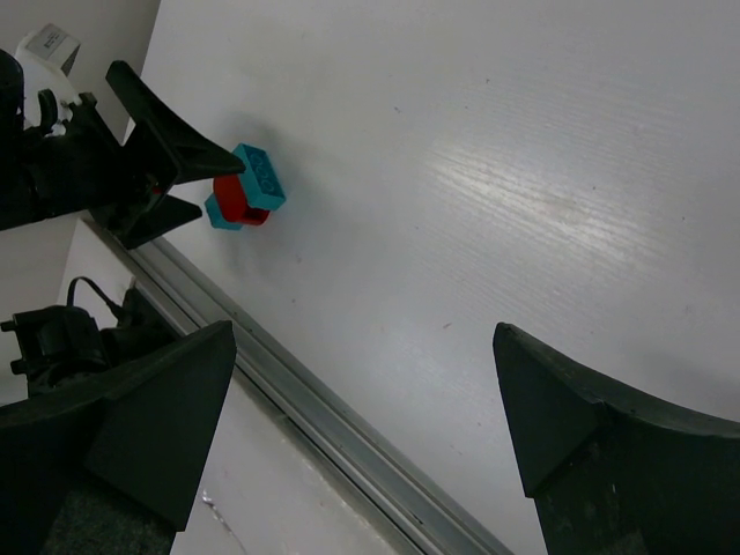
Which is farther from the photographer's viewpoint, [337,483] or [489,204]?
[337,483]

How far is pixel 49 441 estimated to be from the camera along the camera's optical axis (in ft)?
0.221

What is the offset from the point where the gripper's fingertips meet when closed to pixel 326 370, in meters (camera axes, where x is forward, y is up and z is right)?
(0.254, -0.066, -0.042)

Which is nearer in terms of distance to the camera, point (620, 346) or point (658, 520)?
point (658, 520)

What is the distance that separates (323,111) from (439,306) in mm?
211

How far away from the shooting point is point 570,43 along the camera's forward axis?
29.1 centimetres

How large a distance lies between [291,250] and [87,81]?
0.439 metres

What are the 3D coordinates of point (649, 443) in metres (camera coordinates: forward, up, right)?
(0.063, -0.024, 0.037)

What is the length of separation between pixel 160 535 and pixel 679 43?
331 millimetres

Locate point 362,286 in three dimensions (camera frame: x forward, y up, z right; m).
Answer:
(0.381, -0.010, -0.015)

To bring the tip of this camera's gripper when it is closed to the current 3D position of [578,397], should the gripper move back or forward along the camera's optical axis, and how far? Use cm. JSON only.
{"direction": "back", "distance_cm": 6.4}

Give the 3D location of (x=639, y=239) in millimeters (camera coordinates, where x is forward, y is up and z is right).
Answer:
(266, 20, 153)

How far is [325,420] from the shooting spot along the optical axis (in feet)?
1.334

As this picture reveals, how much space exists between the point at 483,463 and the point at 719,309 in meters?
0.175

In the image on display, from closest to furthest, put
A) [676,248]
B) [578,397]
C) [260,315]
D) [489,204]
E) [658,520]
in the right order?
1. [658,520]
2. [578,397]
3. [676,248]
4. [489,204]
5. [260,315]

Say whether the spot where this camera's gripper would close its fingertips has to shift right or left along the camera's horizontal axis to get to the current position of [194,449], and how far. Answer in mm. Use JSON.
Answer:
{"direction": "left", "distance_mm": 43}

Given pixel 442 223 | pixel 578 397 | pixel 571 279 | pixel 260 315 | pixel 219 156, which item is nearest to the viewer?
pixel 578 397

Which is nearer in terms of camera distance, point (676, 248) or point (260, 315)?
point (676, 248)

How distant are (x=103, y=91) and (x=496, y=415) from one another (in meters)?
0.671

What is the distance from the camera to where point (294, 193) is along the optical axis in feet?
1.414

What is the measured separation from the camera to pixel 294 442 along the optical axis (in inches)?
16.53

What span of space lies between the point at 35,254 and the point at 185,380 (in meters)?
0.734

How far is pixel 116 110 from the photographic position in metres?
0.652

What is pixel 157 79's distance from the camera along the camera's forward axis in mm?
582

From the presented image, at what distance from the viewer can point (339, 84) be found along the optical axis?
40.2 cm

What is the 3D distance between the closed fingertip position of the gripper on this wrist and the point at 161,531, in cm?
7.6

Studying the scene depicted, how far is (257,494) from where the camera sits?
443 millimetres
